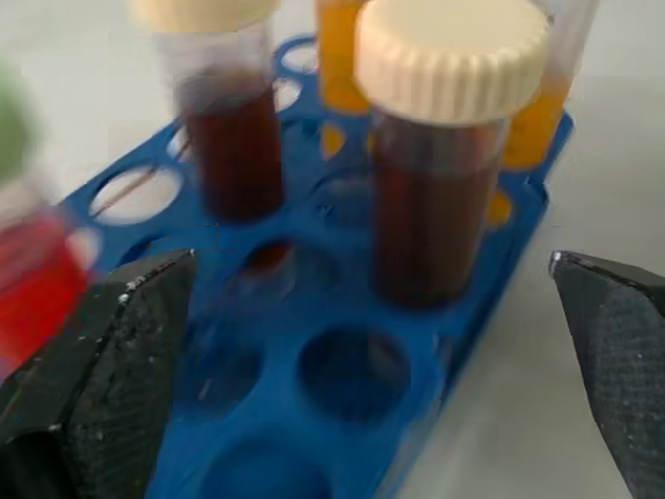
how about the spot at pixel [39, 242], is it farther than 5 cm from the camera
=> yes
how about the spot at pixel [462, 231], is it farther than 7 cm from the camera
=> yes
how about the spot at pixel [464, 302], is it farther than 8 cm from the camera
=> yes
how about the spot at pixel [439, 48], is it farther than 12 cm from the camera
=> no
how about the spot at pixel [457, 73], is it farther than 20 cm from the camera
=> no
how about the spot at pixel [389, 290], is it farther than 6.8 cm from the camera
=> yes
